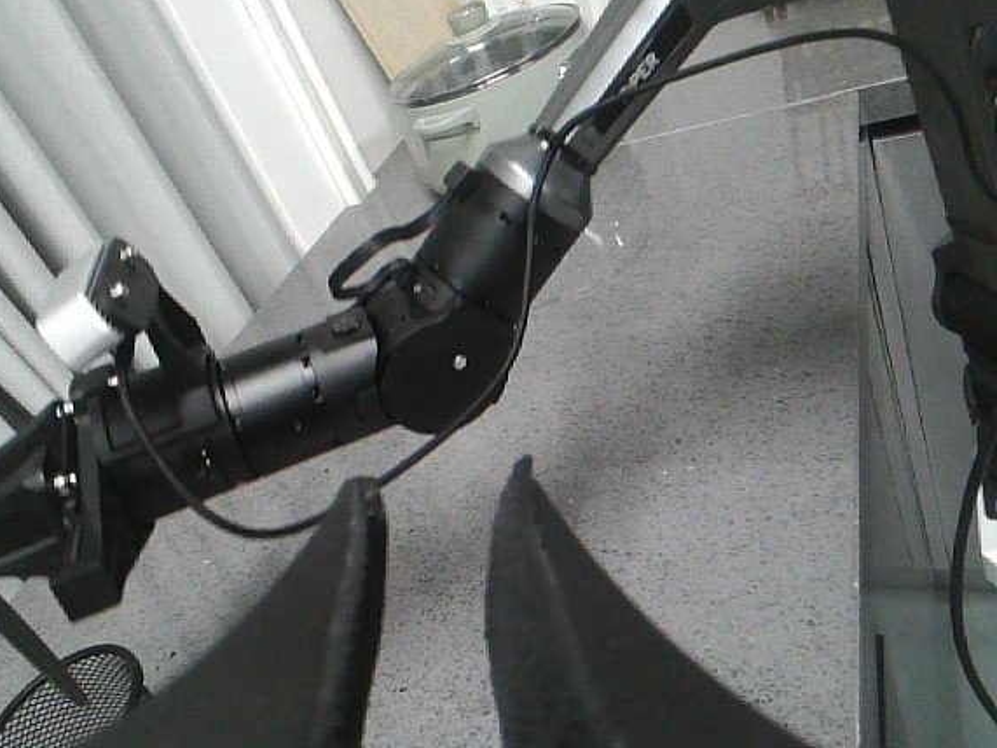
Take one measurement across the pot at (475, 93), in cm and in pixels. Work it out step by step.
Physical size ~ 22.7 cm
Edge pixels: (413, 158), (549, 5)
Size in pixels = sqrt((549 - 413)**2 + (158 - 5)**2) = 205 px
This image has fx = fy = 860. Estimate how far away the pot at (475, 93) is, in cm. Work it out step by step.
Distance = focal length * physical size / size in pixels = 860 * 22.7 / 205 = 95.2 cm
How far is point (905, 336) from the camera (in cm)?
92.1
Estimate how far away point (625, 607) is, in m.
0.08
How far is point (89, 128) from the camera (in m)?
0.86
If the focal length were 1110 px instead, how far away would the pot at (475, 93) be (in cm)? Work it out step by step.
Distance = focal length * physical size / size in pixels = 1110 * 22.7 / 205 = 122.9 cm
